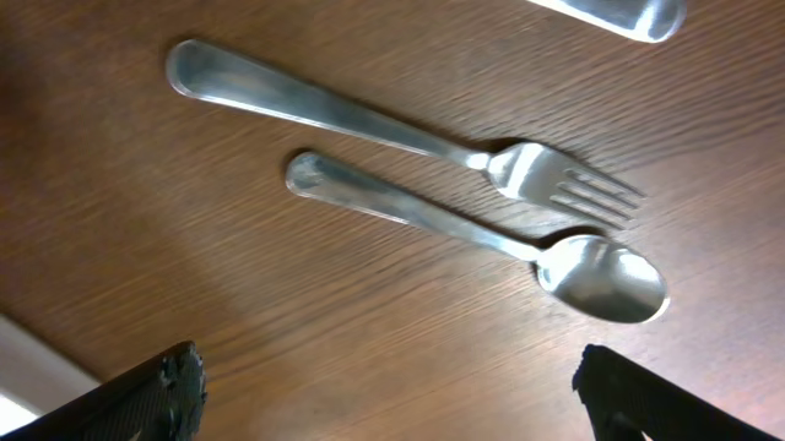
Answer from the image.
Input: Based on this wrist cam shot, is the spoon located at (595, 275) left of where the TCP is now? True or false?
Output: false
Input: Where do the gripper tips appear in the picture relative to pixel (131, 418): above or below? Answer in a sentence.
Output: The gripper tips appear above pixel (131, 418) in the picture.
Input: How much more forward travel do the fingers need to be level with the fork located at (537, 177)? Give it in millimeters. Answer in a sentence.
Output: The gripper's remaining advance to be level with the fork located at (537, 177) is 98 mm.
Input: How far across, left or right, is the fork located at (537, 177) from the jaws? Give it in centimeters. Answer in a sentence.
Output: For the fingers to line up with the fork located at (537, 177), the hand should shift 6.6 cm right.
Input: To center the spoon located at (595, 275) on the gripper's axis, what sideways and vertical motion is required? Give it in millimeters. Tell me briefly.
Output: The gripper should go 107 mm right and 41 mm down.
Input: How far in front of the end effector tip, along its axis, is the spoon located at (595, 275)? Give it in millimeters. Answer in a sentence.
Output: Only counting the approach direction, the spoon located at (595, 275) is forward of the fingertip plane by 104 mm.
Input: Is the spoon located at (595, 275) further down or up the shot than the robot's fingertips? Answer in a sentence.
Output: In the shot, the spoon located at (595, 275) appears further up.
